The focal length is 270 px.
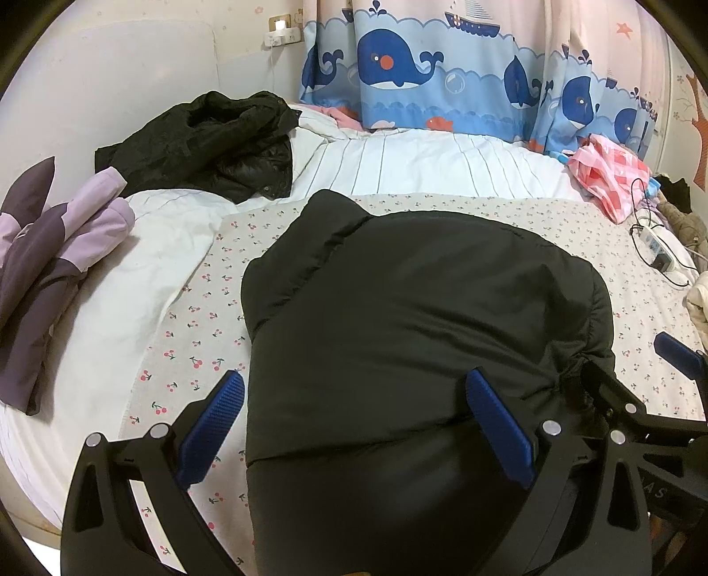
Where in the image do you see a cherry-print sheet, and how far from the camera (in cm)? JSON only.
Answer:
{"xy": [195, 337], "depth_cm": 29.5}

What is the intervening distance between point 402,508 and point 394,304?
0.093 meters

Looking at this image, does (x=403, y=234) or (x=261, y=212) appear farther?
(x=261, y=212)

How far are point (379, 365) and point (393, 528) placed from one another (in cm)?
7.4

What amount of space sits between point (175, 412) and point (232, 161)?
52.4 centimetres

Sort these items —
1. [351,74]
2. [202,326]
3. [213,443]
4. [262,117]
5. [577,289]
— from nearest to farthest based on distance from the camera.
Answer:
[213,443]
[577,289]
[202,326]
[262,117]
[351,74]

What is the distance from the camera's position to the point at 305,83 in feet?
2.409

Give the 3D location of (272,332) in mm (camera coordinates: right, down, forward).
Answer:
(-52, 23, 167)

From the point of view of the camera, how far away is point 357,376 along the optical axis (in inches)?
4.79

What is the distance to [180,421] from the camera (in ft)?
0.233

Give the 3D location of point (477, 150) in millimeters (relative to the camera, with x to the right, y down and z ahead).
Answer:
(363, -430, 661)

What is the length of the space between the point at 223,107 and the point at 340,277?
0.644 metres

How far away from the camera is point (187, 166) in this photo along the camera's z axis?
0.441 metres

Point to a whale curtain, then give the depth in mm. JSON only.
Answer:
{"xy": [420, 75], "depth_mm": 669}

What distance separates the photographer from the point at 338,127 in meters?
0.777

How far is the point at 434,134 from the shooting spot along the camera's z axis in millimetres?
758

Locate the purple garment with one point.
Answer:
(48, 266)

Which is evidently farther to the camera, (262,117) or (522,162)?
(522,162)

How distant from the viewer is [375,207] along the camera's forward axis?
531mm

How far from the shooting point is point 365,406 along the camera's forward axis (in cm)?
11.4
